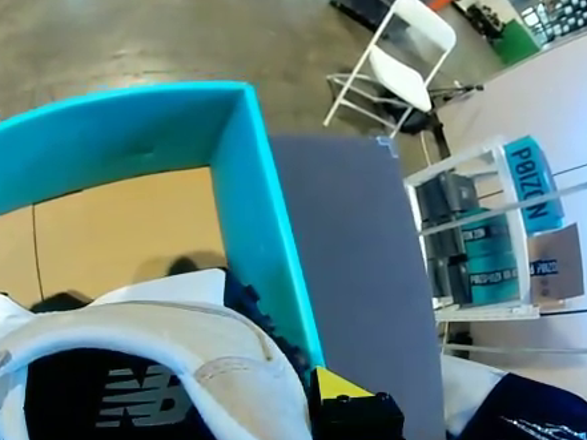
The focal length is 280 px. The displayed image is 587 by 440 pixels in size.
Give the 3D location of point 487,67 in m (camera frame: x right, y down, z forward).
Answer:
(3.470, -3.015, 3.672)

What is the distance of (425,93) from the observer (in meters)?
1.310

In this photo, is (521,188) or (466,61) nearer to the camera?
(521,188)

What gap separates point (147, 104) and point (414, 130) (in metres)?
2.059

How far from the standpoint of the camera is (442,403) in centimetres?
38.3

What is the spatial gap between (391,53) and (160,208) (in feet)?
8.920

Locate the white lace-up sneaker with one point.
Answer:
(187, 338)

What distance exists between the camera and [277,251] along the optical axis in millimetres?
179

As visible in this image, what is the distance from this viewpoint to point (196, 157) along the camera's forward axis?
27.4 centimetres

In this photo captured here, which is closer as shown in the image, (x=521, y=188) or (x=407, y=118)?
(x=521, y=188)

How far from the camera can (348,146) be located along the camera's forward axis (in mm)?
424

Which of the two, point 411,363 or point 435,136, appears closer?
point 411,363

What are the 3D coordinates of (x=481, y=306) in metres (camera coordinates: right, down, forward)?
(0.905, 0.378, 1.080)

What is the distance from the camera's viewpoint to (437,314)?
4.134ft

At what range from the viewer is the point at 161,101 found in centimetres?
17.4

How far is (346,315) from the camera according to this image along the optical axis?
1.123 feet

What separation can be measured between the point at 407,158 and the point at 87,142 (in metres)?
1.888

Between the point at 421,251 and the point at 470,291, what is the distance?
3.272 feet
